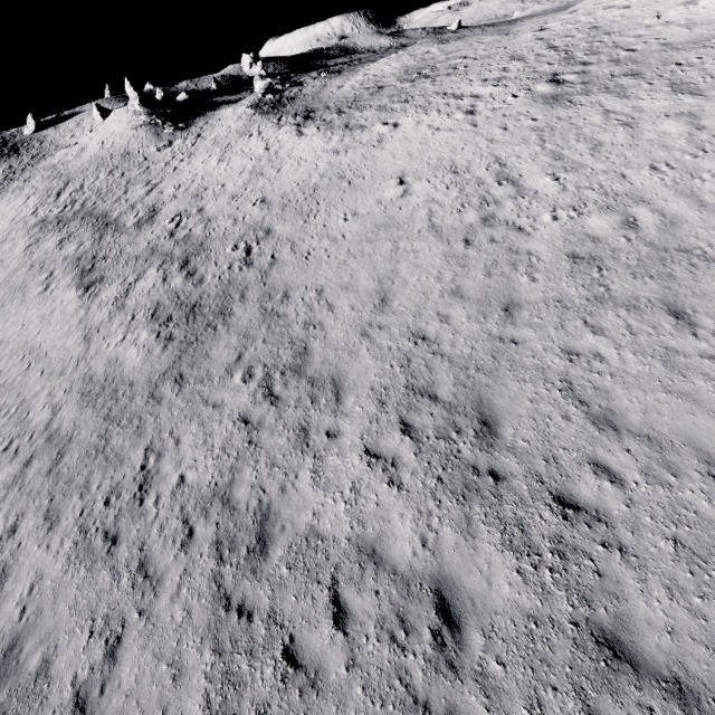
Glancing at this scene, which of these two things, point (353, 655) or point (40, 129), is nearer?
point (353, 655)

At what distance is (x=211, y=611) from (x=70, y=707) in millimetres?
2785

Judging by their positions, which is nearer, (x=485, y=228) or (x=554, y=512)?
(x=554, y=512)

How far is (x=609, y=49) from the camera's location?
2002 cm

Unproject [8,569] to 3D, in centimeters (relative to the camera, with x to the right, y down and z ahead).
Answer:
(-877, 532, 898)

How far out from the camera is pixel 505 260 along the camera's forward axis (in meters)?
12.5

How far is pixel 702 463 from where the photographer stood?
6887 mm

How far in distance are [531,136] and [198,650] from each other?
22.3m

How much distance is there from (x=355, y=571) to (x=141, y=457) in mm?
7322

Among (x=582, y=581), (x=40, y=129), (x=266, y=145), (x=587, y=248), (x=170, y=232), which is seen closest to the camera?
(x=582, y=581)

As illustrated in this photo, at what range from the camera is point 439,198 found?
16094mm

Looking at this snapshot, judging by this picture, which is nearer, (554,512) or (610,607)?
(610,607)

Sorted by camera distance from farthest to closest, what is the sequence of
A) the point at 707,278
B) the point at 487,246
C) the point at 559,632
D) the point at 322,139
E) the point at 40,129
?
1. the point at 40,129
2. the point at 322,139
3. the point at 487,246
4. the point at 707,278
5. the point at 559,632

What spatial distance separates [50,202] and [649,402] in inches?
1781

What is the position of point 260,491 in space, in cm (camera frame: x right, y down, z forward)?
(-239, 330, 883)

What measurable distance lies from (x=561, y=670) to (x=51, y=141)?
254 feet

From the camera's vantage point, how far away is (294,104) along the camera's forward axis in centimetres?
3478

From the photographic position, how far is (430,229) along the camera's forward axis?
14.7 metres

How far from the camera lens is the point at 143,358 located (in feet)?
45.0

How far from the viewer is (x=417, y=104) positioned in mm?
24141

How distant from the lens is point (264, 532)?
26.6ft

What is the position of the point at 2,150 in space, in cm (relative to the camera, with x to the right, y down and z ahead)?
(-5299, -3096, 5341)

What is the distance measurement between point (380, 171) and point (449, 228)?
7287mm
